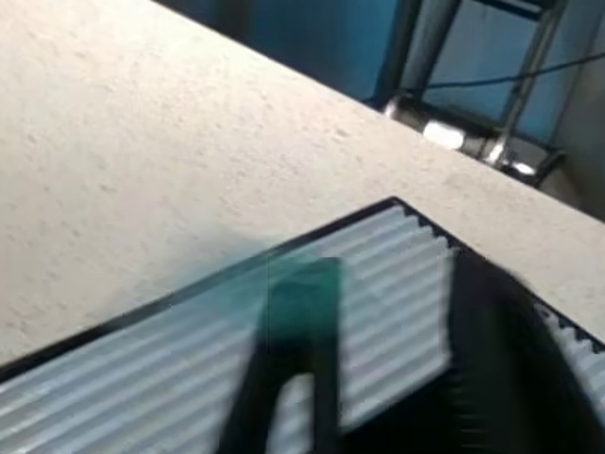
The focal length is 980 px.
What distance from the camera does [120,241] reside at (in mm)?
469

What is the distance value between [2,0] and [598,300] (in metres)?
0.415

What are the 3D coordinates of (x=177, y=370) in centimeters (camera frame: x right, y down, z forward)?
(-2.4, 2.8, 19.0)

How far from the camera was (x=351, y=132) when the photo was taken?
587mm

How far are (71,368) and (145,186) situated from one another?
0.327 metres

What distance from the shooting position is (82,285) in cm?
44.0

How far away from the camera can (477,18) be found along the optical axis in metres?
1.459

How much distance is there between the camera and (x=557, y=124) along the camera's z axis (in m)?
1.665

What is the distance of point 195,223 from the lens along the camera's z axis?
0.490 meters

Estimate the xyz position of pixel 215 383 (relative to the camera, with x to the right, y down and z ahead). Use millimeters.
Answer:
(-17, 30, 188)

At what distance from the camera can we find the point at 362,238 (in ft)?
0.667

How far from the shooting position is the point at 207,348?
0.635 ft

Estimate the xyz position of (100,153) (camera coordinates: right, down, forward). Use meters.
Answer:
(-0.106, -0.038, 0.526)

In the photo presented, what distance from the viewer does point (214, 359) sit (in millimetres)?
192

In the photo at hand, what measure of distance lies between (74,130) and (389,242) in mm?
369
